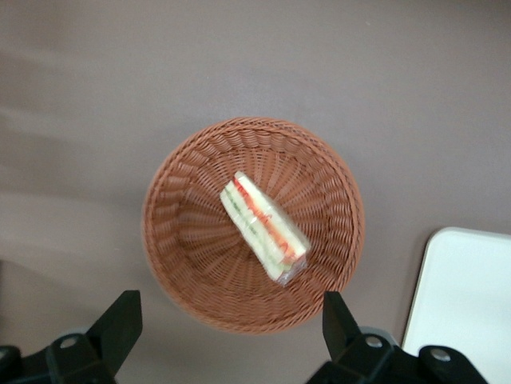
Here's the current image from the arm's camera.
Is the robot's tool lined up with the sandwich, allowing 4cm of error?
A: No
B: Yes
B
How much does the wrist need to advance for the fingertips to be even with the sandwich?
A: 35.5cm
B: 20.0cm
B
